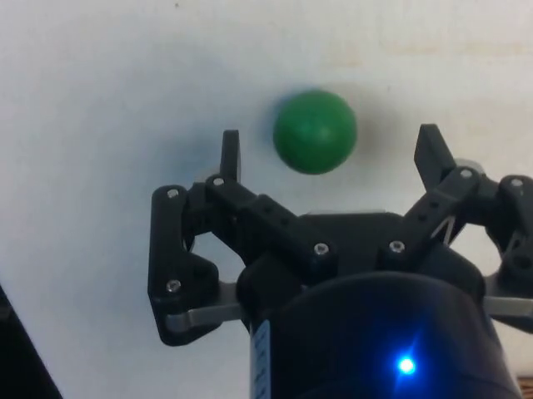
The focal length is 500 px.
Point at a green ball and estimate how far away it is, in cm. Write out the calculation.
Pixel: (315, 128)
Edge pixels: (274, 132), (356, 132)
Size in pixels = 356 - 274 = 82 px
Physical size: about 4.0 cm
Depth = focal length * physical size / size in pixels = 500 * 4.0 / 82 = 24.4 cm
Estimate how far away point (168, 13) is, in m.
0.26
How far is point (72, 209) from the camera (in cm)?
33.2
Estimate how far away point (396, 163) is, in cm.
30.0
